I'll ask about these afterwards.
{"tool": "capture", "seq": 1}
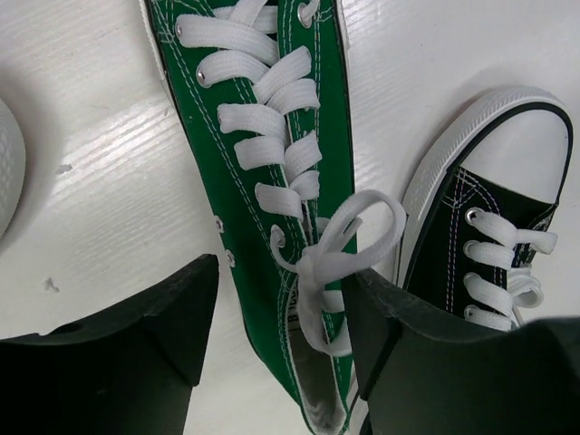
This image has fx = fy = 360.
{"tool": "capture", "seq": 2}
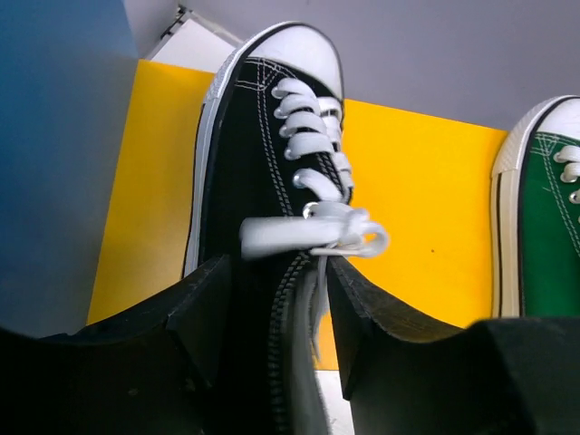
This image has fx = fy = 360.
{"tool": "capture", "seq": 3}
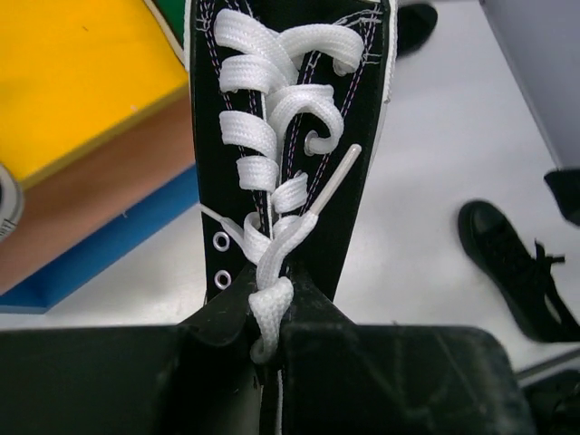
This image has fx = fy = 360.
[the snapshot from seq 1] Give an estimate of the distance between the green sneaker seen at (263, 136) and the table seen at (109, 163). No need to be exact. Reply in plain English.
The green sneaker seen at (263, 136) and the table seen at (109, 163) are 10 centimetres apart.

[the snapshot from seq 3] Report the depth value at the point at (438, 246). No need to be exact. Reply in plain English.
The point at (438, 246) sits 57 centimetres from the camera.

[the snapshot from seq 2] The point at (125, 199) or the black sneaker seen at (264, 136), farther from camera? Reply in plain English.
Of the two, the point at (125, 199) and the black sneaker seen at (264, 136), the farther is the point at (125, 199).

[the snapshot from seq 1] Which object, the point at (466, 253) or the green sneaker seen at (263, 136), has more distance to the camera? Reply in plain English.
Of the point at (466, 253) and the green sneaker seen at (263, 136), the more distant from the viewpoint is the point at (466, 253).

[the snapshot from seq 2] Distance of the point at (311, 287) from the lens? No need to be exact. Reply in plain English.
The camera's distance to the point at (311, 287) comes out to 14 centimetres.

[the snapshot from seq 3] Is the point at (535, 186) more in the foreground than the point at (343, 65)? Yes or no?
No

